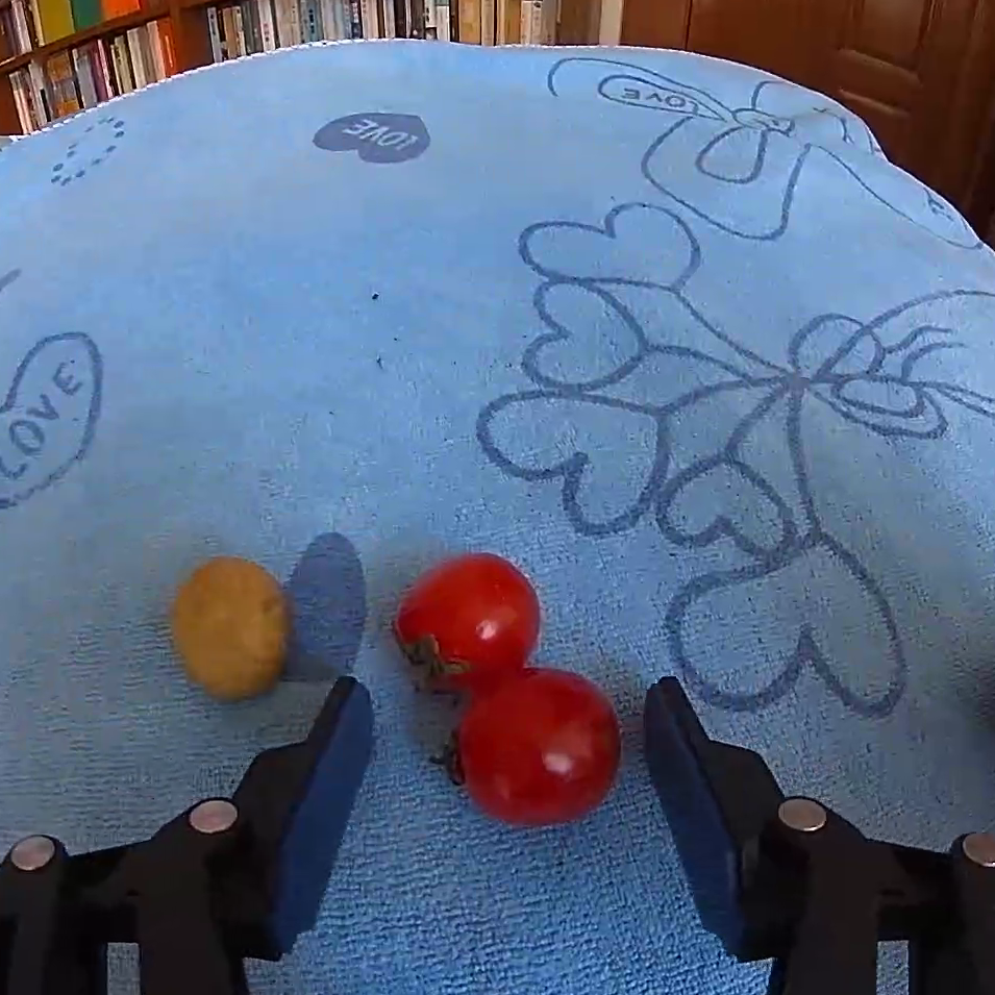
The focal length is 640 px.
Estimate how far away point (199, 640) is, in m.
0.11
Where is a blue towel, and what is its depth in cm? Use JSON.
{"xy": [622, 322], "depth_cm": 19.8}
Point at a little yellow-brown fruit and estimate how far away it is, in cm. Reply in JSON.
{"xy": [228, 608], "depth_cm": 11.5}
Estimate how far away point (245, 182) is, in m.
0.26
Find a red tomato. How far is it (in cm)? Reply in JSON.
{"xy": [541, 741], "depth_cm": 10.0}
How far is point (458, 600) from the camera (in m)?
0.12
